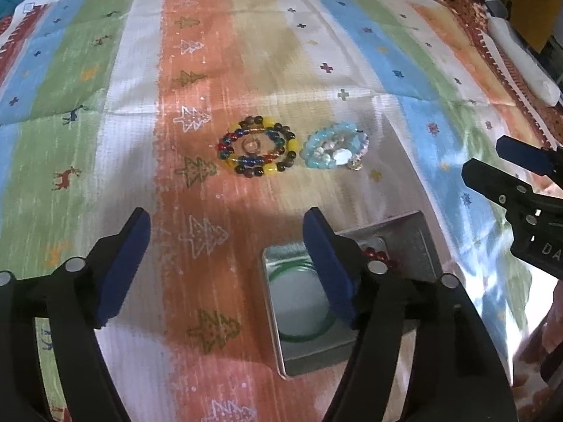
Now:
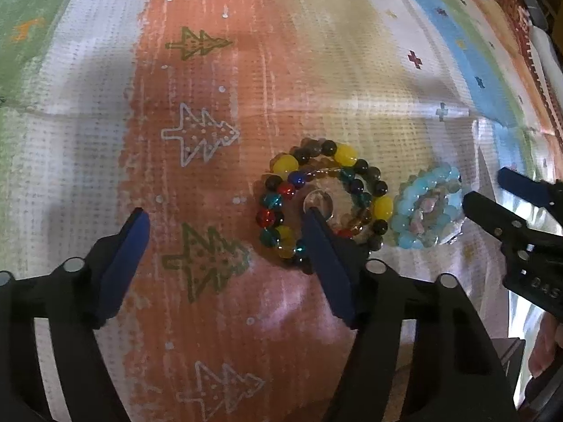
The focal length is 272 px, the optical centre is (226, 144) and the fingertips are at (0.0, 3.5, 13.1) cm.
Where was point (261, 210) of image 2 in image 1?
[221, 146]
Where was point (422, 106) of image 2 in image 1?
[326, 93]
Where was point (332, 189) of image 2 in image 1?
[260, 137]
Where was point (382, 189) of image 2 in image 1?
[291, 136]
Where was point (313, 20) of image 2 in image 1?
[254, 57]
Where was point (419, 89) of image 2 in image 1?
[324, 84]
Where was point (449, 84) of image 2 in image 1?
[357, 78]
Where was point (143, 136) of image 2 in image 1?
[164, 121]
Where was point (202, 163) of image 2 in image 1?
[193, 130]
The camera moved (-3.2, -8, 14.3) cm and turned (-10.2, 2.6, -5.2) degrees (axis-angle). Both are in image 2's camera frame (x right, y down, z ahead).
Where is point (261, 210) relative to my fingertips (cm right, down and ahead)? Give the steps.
Match in image 1: (221, 146)
Lens distortion: small
Corrected for the turn = (221, 146) rotated by (10.2, -2.6, 5.2) degrees = (211, 96)
Parallax in y = 96 - 210 = -114 px
Pixels from centre = 96 - 144 = -48 px
Depth = (focal length × move down - pixels from centre × move ahead) / parallax = (272 × (-8) - (-48) × 14.3) / (-114) = (-2176 - (-686.4)) / (-114) = -1489.6 / (-114) = 13.1 cm
Right of the camera = (x - centre x) × depth / focal length = (261 - 226) × 13.1 / 272 = 1.7 cm
Down from the camera = (y - centre y) × depth / focal length = (210 - 144) × 13.1 / 272 = 3.2 cm
From the fingertips = (right, down, depth) - fingertips = (1.7, 3.2, 13.1) - (0.0, 3.5, 13.1) = (1.7, -0.3, 0.0) cm
Between the fingers? yes
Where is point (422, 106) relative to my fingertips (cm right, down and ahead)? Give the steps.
Match in image 1: (326, 93)
Lens distortion: too large to triangulate
Depth by eye ≈ 17.0 cm
Right of the camera ≈ 15.3 cm
Down from the camera ≈ -2.9 cm
From the fingertips = (right, down, depth) - fingertips = (15.3, -2.9, 17.0) - (0.0, 3.5, 13.1) = (15.3, -6.4, 3.9) cm
Between the fingers? no
